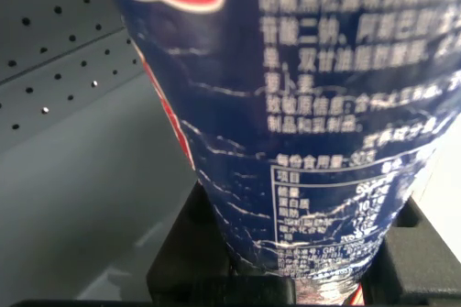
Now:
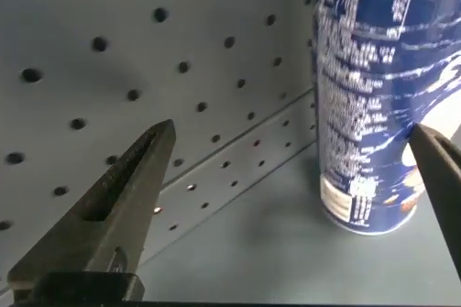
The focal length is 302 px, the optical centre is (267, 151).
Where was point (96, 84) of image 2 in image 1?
out of view
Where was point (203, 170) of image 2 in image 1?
[65, 64]
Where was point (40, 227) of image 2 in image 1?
out of view
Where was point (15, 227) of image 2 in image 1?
out of view
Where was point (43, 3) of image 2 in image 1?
out of view
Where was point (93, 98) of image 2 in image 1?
out of view
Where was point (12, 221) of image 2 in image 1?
out of view
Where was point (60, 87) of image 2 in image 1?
out of view
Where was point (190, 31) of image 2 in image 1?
out of view
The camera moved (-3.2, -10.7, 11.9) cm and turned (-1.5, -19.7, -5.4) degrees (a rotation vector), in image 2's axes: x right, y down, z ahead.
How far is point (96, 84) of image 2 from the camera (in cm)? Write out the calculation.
Match in image 1: out of view, so can't triangulate
Estimated depth ≈ 11.6 cm
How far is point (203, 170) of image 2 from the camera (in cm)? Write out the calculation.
Match in image 1: (65, 64)
Lens distortion: small
Without the rotation = (65, 64) rotated by (1.5, 19.7, 5.4) degrees = (198, 56)
Parallax in y = 56 - 170 = -114 px
Pixels from centre = 56 - 151 = -95 px
Depth = (focal length * move down - pixels from centre * move ahead) / parallax = (302 * (-10.7) - (-95) * 11.9) / (-114) = (-3231.4 - (-1130.5)) / (-114) = -2100.9 / (-114) = 18.4 cm
